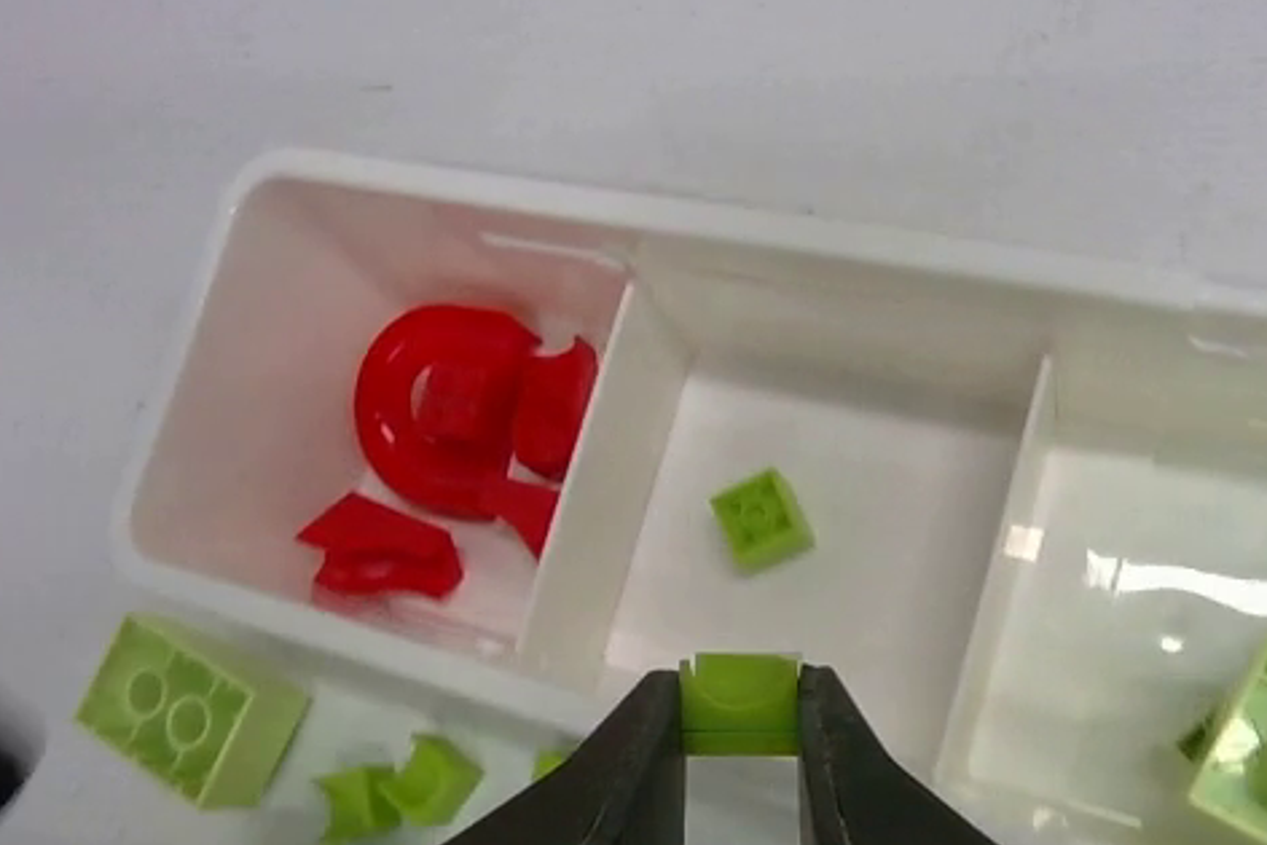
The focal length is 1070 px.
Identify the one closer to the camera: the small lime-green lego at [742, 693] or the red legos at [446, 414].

the small lime-green lego

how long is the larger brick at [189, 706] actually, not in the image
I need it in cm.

5.2 cm

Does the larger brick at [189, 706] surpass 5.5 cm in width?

nope

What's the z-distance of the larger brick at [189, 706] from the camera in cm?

25.7 cm

